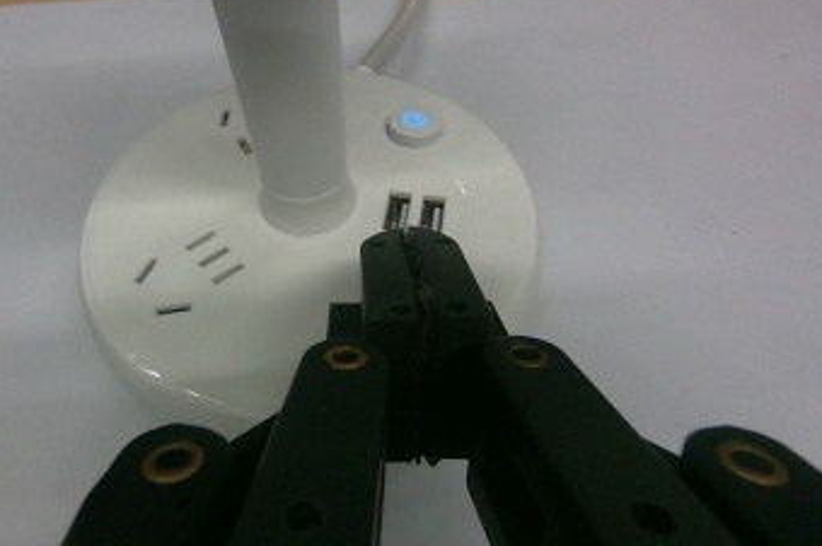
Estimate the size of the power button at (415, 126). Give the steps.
Physical size ~ 1.6 cm
Edges: (388, 126), (443, 126)
Size in the image = 443 - 388 = 55 px
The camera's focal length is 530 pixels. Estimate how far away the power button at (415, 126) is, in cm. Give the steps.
Depth = focal length * physical size / size in the image = 530 * 1.6 / 55 = 15.4 cm
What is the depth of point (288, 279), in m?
0.120
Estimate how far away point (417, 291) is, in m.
0.084
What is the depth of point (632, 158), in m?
0.183
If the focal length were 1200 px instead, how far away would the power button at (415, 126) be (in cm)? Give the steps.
Depth = focal length * physical size / size in the image = 1200 * 1.6 / 55 = 34.9 cm
